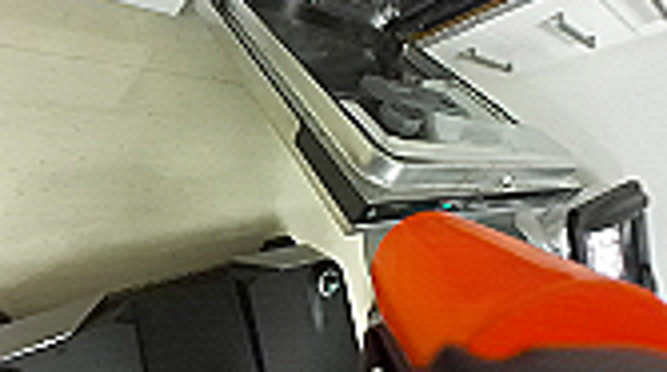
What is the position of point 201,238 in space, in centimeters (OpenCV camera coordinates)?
(-32.6, 12.8, 89.3)

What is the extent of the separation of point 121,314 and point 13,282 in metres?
0.29

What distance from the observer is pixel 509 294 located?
103 mm

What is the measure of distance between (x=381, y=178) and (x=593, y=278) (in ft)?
0.94

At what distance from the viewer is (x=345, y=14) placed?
3.333 ft

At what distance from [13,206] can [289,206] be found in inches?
24.01

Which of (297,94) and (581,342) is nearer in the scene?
(581,342)

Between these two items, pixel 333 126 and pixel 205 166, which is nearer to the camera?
pixel 333 126

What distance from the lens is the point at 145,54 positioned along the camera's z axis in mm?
841

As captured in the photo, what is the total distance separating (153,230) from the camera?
0.83m

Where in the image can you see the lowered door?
(437, 146)

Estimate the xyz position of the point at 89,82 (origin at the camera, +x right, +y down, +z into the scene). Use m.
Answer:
(-0.522, -0.223, 0.771)

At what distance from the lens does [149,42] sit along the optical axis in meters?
0.85

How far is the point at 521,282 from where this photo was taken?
0.347 ft

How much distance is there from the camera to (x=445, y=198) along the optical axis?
445 millimetres

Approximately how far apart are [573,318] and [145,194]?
0.88 m

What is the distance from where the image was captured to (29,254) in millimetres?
688
